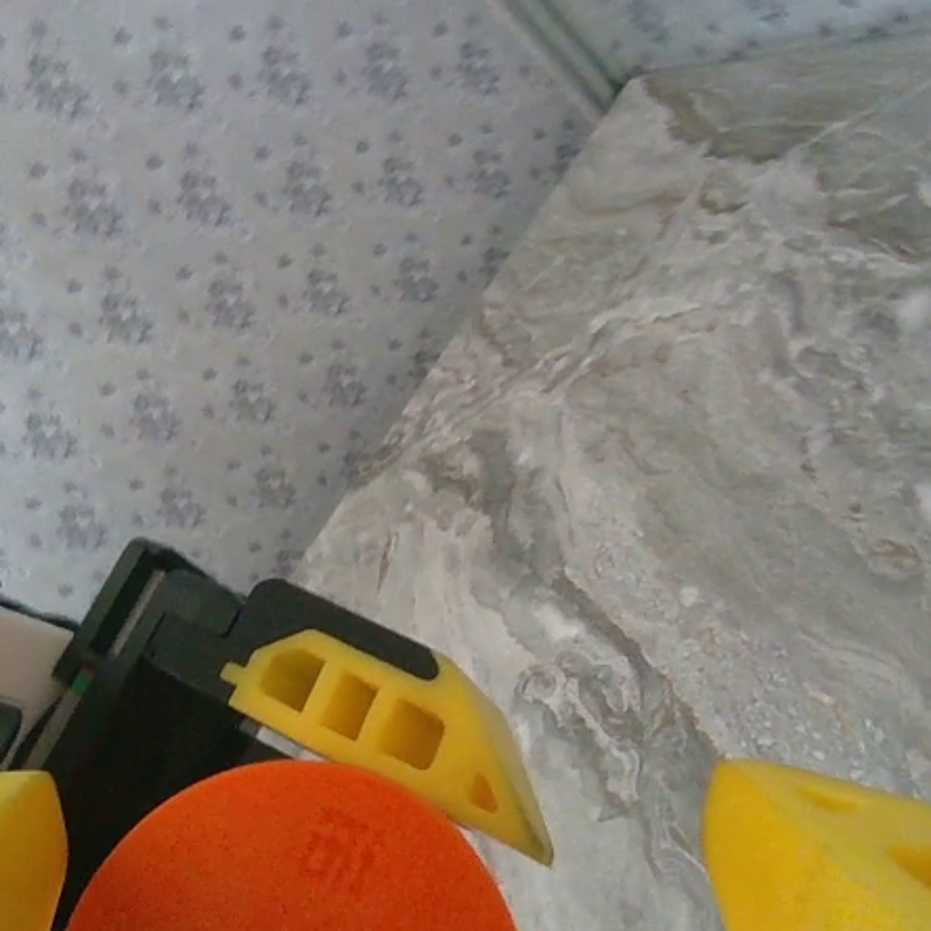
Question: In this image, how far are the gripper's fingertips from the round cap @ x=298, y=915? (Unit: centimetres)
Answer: 1.6 centimetres.

